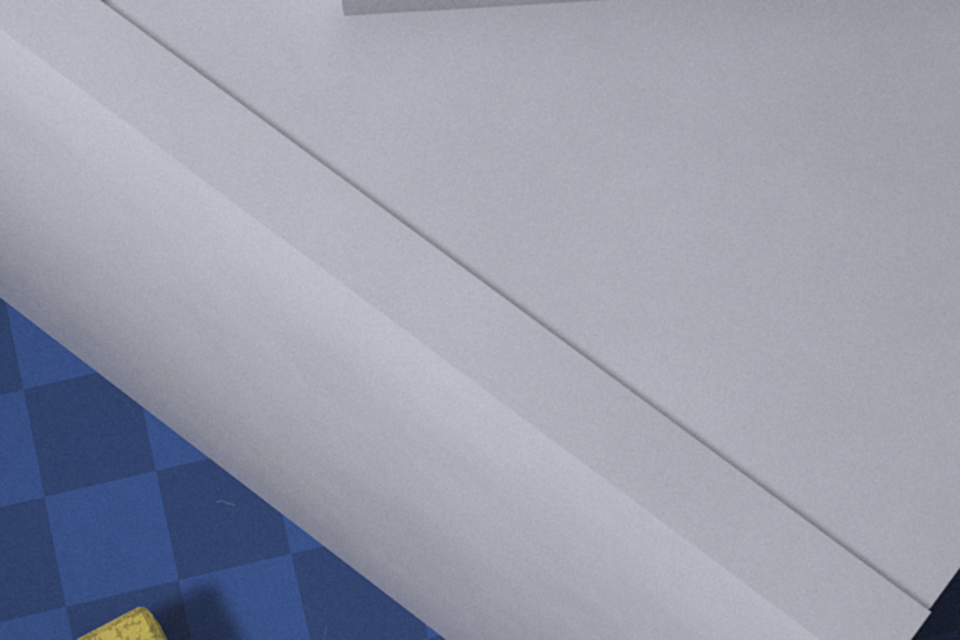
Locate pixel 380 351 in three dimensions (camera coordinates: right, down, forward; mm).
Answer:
(-18, 6, 479)

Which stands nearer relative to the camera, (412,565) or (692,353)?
(692,353)

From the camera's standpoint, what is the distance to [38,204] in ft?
1.978

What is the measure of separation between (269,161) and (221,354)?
156 mm

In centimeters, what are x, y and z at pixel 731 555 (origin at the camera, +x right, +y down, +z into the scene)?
(4.1, 3.8, 43.8)

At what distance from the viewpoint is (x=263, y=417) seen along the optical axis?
0.648 metres

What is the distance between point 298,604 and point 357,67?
34.6cm

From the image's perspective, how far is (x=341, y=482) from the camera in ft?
2.138

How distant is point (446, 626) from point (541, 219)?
316mm

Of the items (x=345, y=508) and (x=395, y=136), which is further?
(x=345, y=508)

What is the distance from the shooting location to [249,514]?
2.592ft

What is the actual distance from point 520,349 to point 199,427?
314 mm

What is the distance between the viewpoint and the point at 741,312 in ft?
1.475

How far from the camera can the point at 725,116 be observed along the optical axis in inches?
18.06

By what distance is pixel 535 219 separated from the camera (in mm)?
454

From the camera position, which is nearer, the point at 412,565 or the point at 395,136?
the point at 395,136

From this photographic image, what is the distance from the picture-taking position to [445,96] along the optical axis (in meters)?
0.460

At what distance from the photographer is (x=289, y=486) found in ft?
2.379

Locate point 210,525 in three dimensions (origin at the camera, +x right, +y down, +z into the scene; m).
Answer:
(-0.078, 0.060, 0.789)

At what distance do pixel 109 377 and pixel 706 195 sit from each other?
370 mm
